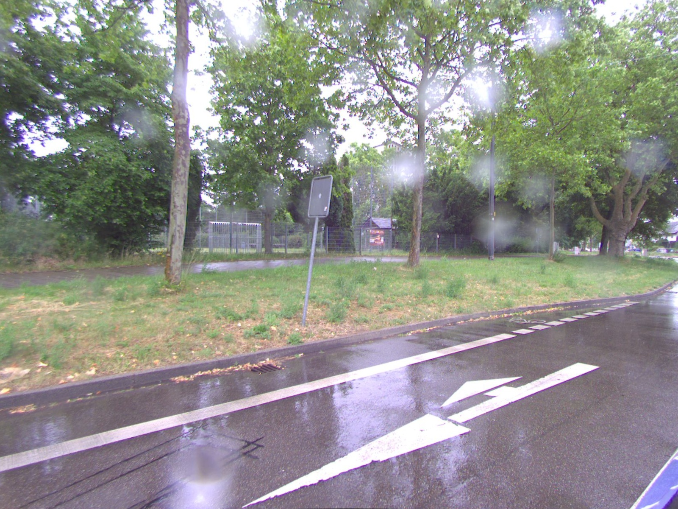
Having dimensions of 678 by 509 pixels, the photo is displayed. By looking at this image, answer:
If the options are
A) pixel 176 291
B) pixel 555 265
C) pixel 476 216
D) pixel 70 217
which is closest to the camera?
pixel 176 291

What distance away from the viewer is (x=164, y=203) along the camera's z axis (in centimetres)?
1681

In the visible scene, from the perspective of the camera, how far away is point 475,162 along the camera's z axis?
90.8ft

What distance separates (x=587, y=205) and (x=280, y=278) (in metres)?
31.9

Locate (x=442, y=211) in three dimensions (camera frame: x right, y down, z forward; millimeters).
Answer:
(7228, -2862, 29039)

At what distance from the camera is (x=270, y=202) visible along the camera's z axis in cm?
1926

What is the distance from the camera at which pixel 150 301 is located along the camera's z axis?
737 cm

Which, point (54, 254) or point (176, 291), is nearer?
point (176, 291)

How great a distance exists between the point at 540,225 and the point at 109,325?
167 feet

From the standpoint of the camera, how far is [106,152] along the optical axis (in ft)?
46.6

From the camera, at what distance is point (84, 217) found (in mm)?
13638

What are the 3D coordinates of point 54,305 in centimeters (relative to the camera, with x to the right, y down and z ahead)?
(-451, 78, 680)

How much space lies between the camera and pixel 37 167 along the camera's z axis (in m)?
13.7

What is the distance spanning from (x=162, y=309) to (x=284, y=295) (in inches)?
98.6

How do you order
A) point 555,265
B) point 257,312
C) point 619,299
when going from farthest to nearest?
point 555,265
point 619,299
point 257,312

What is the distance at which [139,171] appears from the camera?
47.3ft

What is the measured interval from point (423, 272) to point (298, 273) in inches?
153

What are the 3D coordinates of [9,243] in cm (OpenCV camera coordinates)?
(-938, -30, 1228)

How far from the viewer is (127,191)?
14.0 meters

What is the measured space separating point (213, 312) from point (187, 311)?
42 centimetres

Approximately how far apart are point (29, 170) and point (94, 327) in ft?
34.2

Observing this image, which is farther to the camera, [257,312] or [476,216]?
[476,216]

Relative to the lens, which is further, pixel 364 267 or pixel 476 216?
pixel 476 216
